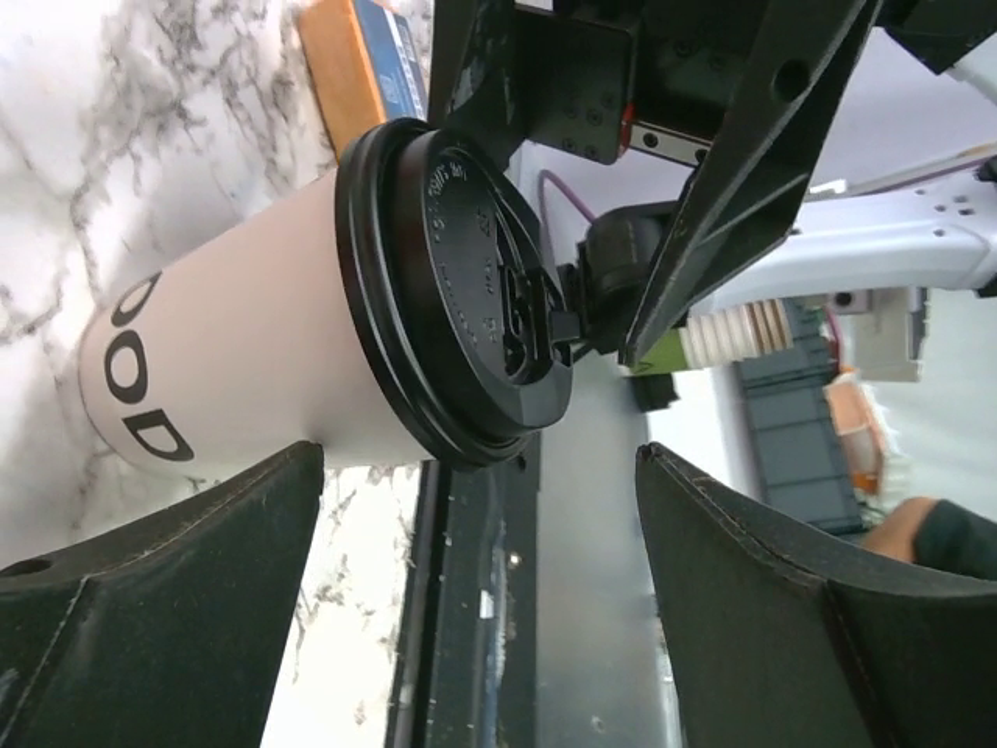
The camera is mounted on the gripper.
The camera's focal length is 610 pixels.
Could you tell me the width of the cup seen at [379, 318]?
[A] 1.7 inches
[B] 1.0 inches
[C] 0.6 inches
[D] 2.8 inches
D
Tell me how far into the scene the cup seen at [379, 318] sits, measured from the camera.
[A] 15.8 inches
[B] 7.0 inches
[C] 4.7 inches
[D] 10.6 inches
C
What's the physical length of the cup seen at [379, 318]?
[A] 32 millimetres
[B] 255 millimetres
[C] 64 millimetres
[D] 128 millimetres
D
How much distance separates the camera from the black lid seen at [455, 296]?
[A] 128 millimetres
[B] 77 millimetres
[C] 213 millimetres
A
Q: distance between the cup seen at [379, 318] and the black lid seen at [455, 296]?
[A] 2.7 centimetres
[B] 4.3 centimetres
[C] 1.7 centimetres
C
